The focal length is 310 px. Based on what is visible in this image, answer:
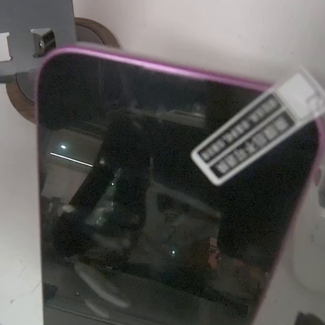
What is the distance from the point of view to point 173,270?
0.298 ft

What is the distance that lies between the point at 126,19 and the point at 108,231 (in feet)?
0.690

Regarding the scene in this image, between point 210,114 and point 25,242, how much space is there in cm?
17.2

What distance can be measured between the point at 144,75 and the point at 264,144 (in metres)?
0.031

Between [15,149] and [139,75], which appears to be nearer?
[139,75]

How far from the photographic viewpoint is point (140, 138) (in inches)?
3.03

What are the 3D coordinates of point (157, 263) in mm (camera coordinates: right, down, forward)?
(-2, 28, 91)

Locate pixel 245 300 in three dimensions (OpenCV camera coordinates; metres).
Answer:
(0.023, 0.037, 0.089)

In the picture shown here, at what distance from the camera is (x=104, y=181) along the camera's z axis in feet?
0.278

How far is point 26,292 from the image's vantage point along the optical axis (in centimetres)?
18.5

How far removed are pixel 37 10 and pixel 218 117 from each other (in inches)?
5.93

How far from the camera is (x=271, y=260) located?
82 mm

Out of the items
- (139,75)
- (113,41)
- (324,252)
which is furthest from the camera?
(113,41)

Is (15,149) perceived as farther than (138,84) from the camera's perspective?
Yes

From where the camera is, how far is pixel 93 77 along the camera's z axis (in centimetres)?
7.4

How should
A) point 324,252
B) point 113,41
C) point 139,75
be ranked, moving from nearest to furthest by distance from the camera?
point 139,75
point 324,252
point 113,41

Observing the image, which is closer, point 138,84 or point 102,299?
point 138,84

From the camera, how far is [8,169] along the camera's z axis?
0.215 metres

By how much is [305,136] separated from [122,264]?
62 millimetres

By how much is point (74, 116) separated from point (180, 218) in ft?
0.124

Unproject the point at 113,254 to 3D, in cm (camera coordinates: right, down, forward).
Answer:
(-1.5, 2.6, 9.4)

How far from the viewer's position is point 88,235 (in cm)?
9.4

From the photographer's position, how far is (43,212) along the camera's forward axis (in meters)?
0.095
